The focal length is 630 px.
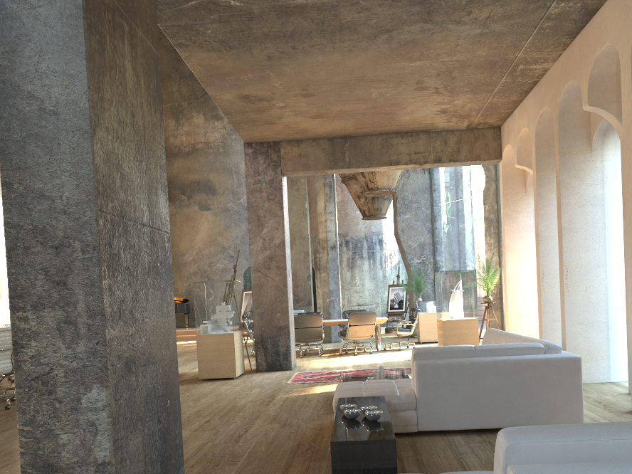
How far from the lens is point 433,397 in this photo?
16.4ft

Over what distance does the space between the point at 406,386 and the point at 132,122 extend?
3.21 metres

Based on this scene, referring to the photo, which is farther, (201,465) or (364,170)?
(364,170)

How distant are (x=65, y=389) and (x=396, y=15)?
485cm

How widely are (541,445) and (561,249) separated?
6090 millimetres

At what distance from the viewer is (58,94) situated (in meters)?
2.98

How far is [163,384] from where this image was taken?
3.61m

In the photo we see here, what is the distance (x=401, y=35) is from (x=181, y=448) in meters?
4.79

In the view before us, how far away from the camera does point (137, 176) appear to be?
11.5 feet

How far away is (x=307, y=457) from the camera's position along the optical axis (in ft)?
14.7

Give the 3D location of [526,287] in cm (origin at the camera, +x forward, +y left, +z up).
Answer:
(1032, -350, -84)

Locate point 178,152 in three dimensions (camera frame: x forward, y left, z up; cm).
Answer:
(2487, 527, 319)

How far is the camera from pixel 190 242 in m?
24.4

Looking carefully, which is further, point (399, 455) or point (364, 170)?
point (364, 170)

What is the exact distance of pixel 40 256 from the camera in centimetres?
292

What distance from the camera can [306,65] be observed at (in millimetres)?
7492

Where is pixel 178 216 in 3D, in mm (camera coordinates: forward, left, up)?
(24716, 5335, 776)

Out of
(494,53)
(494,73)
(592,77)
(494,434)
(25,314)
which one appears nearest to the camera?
(25,314)

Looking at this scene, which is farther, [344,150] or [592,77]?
[344,150]

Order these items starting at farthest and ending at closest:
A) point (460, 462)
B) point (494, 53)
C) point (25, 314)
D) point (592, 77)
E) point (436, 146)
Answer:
point (436, 146)
point (494, 53)
point (592, 77)
point (460, 462)
point (25, 314)

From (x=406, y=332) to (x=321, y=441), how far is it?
8.38m

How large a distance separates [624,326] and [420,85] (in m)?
25.3

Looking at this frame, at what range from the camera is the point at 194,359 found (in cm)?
1348
